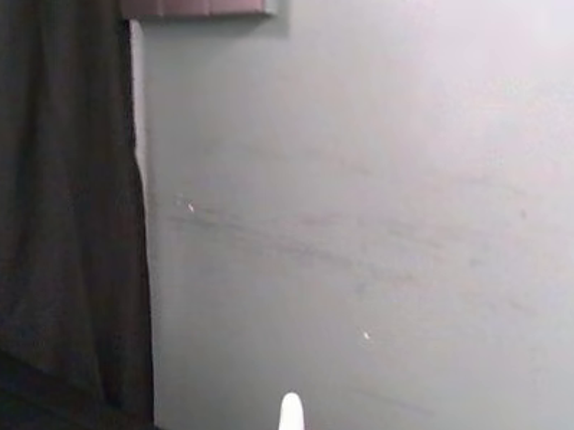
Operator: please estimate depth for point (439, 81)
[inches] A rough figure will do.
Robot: 28
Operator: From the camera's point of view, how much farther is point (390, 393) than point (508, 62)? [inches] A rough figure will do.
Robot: 6
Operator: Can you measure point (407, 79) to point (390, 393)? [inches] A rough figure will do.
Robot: 17
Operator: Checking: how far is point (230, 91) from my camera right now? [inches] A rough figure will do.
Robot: 34
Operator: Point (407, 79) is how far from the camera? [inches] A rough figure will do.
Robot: 29
